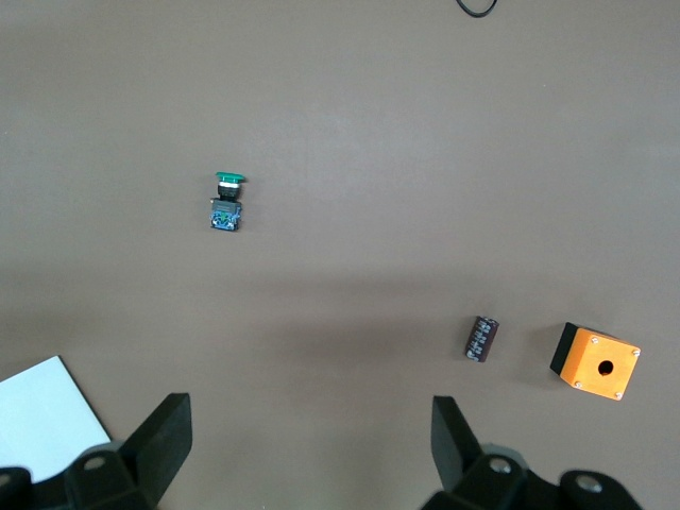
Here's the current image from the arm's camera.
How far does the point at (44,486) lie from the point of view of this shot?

Depth: 10.3cm.

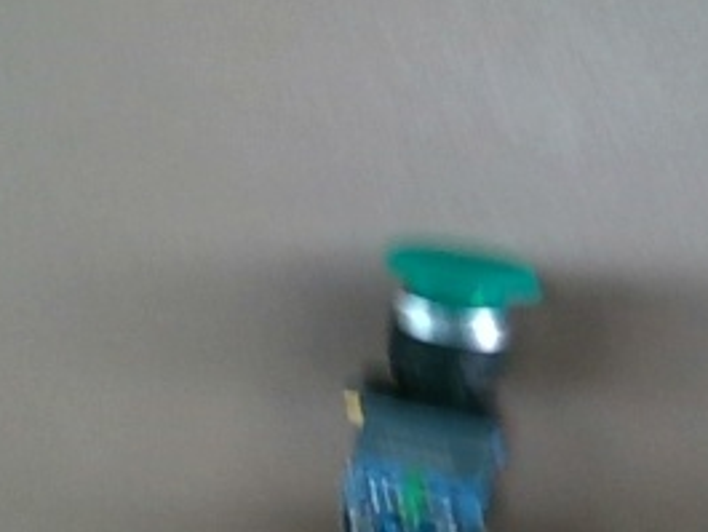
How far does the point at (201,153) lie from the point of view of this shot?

Depth: 28.2cm.

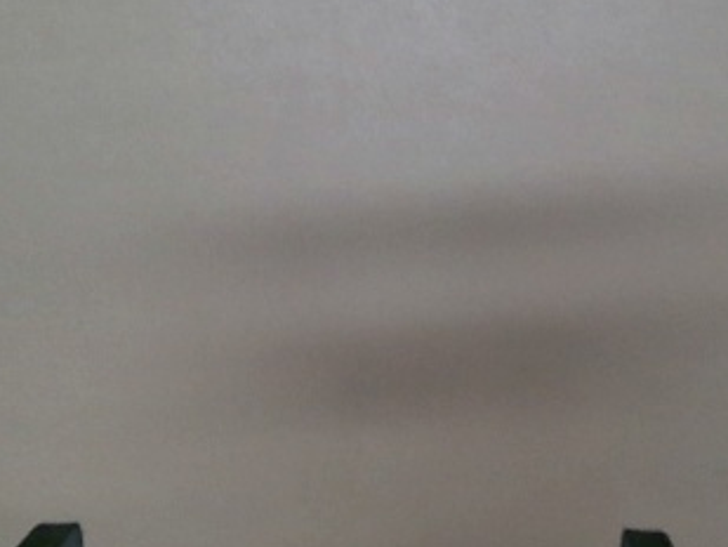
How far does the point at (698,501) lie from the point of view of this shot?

Depth: 53.1cm.

